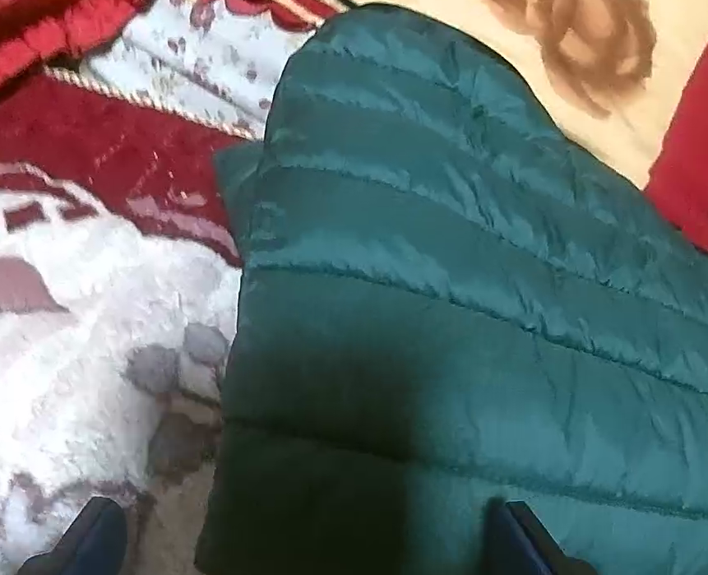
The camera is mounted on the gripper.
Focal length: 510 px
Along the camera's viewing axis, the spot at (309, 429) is 11.5 cm out.
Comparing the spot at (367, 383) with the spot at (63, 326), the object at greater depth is the spot at (63, 326).
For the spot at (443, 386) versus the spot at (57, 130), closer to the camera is the spot at (443, 386).
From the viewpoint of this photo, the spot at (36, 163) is 25.4 cm away.
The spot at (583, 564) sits 7.8 cm from the camera.
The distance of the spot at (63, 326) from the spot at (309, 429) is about 12.0 cm.
